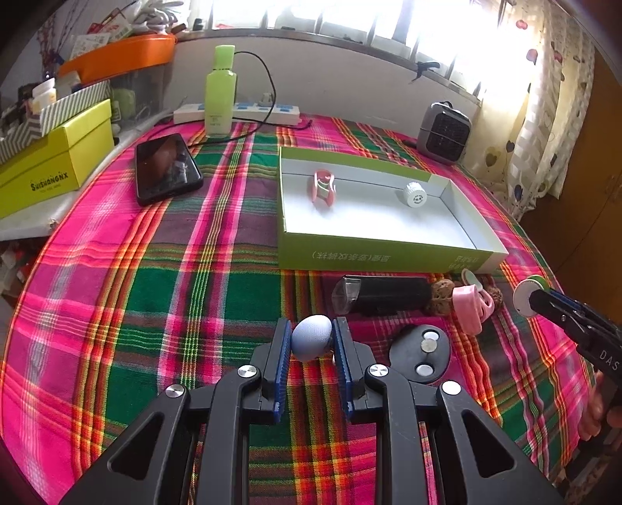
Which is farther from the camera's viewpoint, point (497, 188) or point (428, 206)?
point (497, 188)

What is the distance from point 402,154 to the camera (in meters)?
0.418

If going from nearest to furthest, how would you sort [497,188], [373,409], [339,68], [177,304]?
[373,409] < [177,304] < [339,68] < [497,188]

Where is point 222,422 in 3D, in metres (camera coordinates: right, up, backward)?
(-0.023, -0.042, -0.050)

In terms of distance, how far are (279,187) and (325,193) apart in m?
0.061

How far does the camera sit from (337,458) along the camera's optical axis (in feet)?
0.319

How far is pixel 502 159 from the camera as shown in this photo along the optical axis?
0.568m

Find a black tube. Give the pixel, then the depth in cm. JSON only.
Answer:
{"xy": [383, 299], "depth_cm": 14.5}

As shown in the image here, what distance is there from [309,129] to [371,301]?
38.7 cm

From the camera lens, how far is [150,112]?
0.392 m

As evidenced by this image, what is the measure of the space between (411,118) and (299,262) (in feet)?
2.254

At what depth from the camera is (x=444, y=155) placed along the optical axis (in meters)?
0.439

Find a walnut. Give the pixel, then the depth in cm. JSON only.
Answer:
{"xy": [441, 297], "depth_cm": 15.5}

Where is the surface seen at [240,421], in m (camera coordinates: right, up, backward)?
(-0.019, -0.043, -0.053)

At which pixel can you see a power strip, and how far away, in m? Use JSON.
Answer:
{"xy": [237, 113], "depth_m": 0.374}

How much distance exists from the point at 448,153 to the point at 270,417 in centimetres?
57.6

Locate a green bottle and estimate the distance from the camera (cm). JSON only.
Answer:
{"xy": [221, 93], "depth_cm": 26.9}

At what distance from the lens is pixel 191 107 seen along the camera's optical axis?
14.64 inches

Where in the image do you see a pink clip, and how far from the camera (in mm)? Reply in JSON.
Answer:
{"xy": [324, 187], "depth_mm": 240}

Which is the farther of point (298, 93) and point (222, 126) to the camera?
point (298, 93)

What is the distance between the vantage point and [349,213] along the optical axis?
23.5cm

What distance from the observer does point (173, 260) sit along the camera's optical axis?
0.162 meters

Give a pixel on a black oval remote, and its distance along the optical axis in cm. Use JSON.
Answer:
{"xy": [422, 354], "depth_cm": 12.9}
